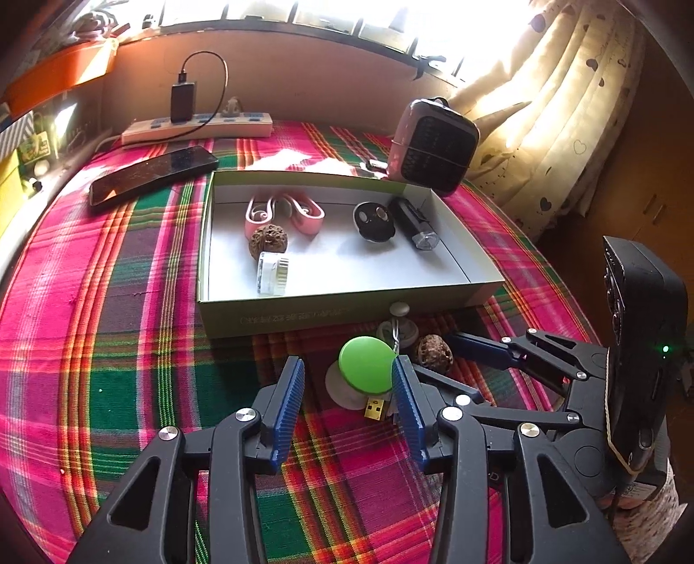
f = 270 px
Question: the dark phone seen at (152, 173) further than 530 mm from cam
Answer: No

Question: the gold USB plug seen at (374, 409) further than 270 mm from cam
Answer: No

Question: the green disc seen at (368, 365) further than 80 mm from cam
Answer: Yes

Question: the power strip seen at (159, 132) further than 200 mm from cam
Answer: Yes

Question: point (193, 266) further than 400 mm from cam
Answer: No

Question: point (194, 478) further than 39 mm from cam
Answer: Yes

Question: Estimate how far from the lens point (335, 138) is. Reply in plain English.
Answer: In this image, the depth of point (335, 138) is roughly 435 mm.

